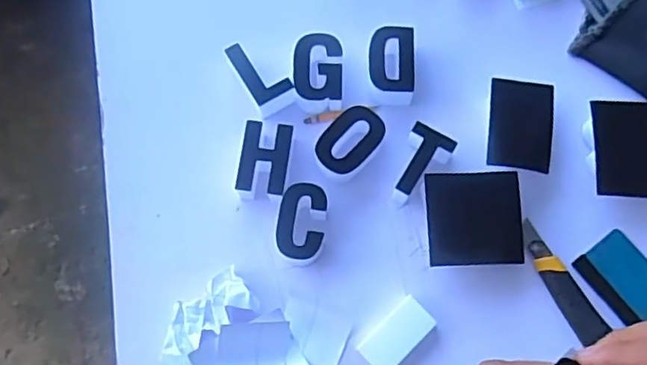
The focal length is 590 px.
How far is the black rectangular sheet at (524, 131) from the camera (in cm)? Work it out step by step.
Edge pixels: (521, 81), (521, 169)
Actual size ≈ 10.1 cm
Apparent size = 169 - 81 = 88 px
Depth = focal length × actual size / apparent size = 590 × 10.1 / 88 = 67.7 cm
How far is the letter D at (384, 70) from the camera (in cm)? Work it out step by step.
Edge pixels: (391, 26), (393, 105)
Actual size ≈ 9.4 cm
Apparent size = √((393 - 391)² + (105 - 26)²) = 79 px
Depth = focal length × actual size / apparent size = 590 × 9.4 / 79 = 70.2 cm
